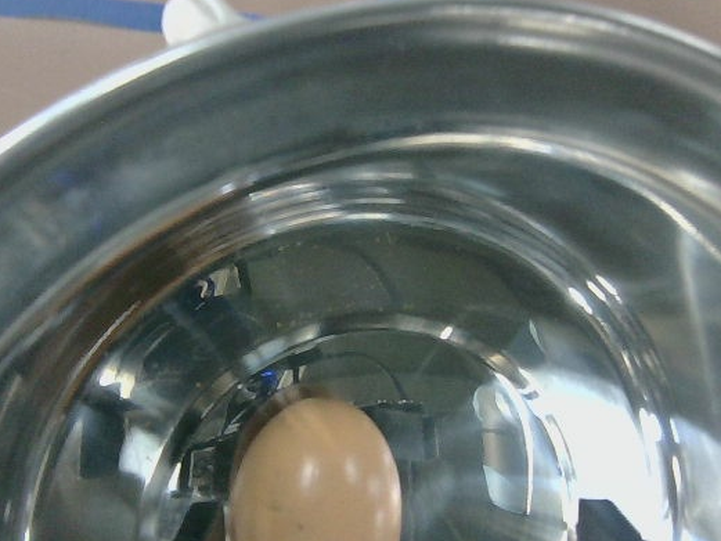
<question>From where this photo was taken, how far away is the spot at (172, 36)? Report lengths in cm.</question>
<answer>13.6 cm</answer>
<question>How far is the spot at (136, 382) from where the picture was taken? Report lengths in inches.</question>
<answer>7.6 in</answer>
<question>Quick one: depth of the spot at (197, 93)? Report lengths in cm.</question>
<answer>9.9 cm</answer>
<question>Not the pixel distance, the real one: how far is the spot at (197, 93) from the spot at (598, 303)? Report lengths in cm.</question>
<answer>14.8 cm</answer>
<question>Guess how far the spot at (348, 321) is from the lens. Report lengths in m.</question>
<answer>0.210 m</answer>
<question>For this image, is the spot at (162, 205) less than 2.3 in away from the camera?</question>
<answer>no</answer>
